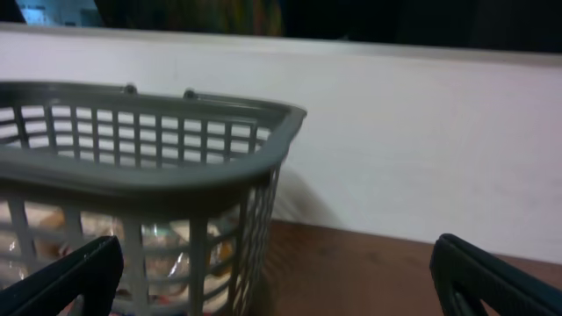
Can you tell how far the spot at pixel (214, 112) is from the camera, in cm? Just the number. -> 41
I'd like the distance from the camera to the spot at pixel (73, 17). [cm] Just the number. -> 67
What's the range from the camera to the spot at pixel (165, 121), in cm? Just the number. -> 43
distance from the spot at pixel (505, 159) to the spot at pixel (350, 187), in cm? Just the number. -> 29
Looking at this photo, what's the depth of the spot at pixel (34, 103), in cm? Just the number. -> 42
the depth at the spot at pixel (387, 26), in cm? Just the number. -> 56
